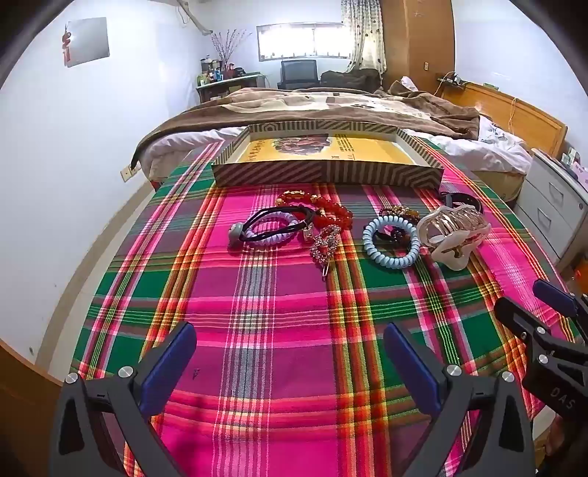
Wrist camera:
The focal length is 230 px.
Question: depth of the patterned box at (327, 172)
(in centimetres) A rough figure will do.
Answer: about 27 centimeters

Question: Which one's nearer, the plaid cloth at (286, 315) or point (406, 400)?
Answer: point (406, 400)

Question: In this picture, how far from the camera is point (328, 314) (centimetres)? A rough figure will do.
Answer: about 15 centimeters

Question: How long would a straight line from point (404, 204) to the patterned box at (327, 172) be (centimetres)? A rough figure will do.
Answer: about 10 centimeters

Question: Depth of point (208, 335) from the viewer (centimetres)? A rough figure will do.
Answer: about 15 centimeters

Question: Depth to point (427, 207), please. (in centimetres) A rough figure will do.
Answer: about 24 centimeters

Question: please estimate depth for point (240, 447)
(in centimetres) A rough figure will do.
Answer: about 9 centimeters

